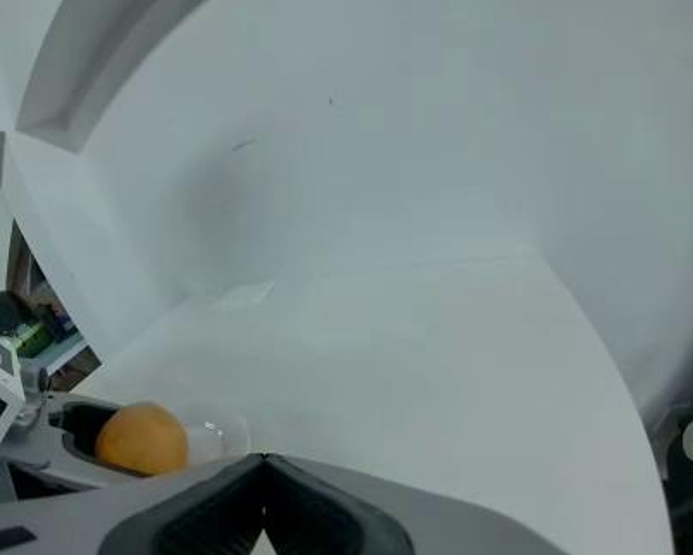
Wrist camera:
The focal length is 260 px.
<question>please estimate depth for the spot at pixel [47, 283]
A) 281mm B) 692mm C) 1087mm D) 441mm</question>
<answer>B) 692mm</answer>
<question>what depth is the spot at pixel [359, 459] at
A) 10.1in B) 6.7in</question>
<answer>B) 6.7in</answer>
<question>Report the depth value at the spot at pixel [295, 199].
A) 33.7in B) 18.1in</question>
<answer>B) 18.1in</answer>
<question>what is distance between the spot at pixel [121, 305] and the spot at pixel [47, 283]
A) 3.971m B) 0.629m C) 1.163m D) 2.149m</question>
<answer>B) 0.629m</answer>
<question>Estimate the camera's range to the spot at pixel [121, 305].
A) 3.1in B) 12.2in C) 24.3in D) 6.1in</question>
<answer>C) 24.3in</answer>
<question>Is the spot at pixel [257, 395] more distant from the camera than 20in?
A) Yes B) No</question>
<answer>B) No</answer>
